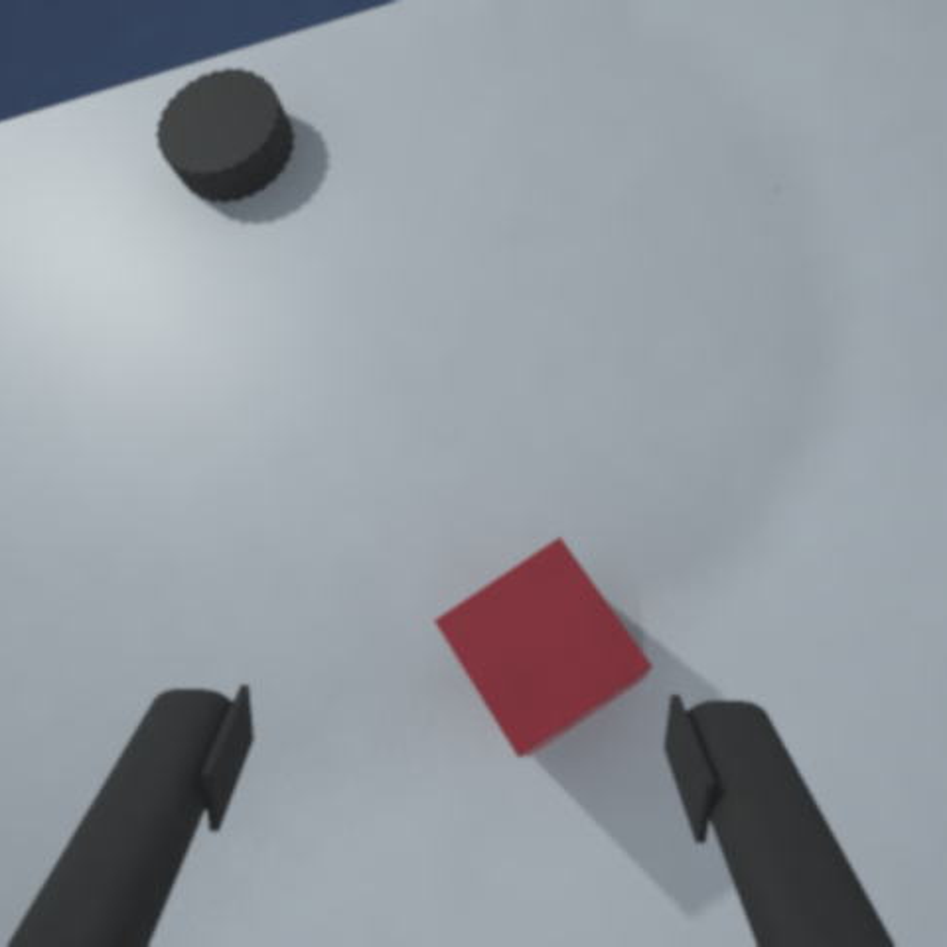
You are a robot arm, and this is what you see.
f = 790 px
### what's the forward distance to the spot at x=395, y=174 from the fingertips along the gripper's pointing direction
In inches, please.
Roughly 8.4 inches.

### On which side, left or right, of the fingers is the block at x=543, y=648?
Confirmed: right.

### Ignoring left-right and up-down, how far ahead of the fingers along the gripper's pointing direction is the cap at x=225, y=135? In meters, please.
0.215 meters in the pointing direction.

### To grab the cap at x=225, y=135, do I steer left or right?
Should be left.

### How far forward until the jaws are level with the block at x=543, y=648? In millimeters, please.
The block at x=543, y=648 is 65 millimeters ahead.

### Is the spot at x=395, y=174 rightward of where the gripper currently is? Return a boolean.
False

